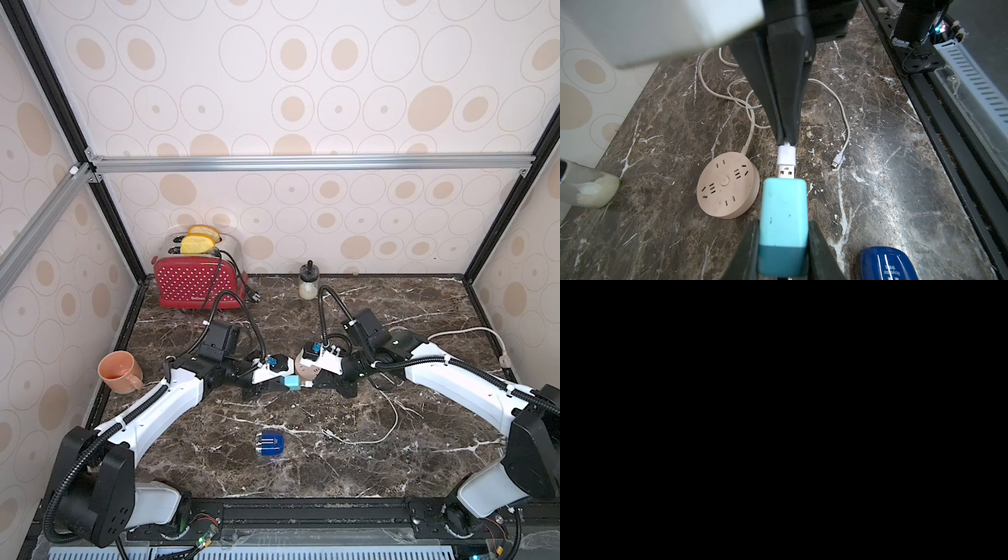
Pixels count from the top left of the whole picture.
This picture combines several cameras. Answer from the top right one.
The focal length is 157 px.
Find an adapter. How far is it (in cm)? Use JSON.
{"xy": [784, 208], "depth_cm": 8.5}
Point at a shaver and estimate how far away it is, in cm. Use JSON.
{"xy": [887, 264], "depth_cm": 17.1}
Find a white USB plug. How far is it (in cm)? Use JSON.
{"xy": [787, 165], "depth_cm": 12.2}
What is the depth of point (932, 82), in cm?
30.0
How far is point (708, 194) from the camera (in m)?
0.253
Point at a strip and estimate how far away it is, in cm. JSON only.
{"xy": [727, 188], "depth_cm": 25.2}
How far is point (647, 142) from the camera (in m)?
0.385
